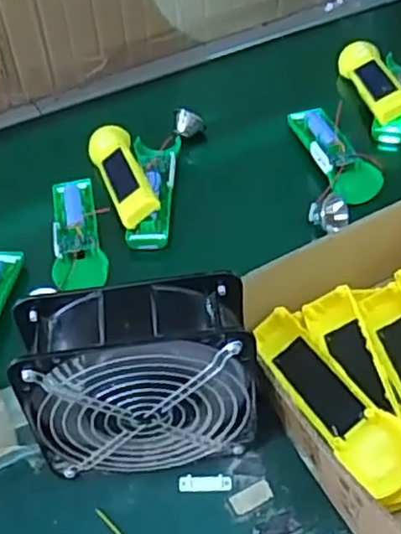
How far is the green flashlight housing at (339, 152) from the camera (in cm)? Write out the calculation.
Endpoints: (291, 113), (373, 199)
Real size ≈ 13.0 cm
Size in pixels = √((373 - 291)² + (199 - 113)²) = 119 px
Focal length ≈ 660 px
Distance = focal length × real size / size in pixels = 660 × 13.0 / 119 = 72.1 cm
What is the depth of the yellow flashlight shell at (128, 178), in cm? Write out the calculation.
Endpoints: (99, 127), (145, 219)
Real size ≈ 11.1 cm
Size in pixels = √((145 - 99)² + (219 - 127)²) = 103 px
Distance = focal length × real size / size in pixels = 660 × 11.1 / 103 = 71.1 cm
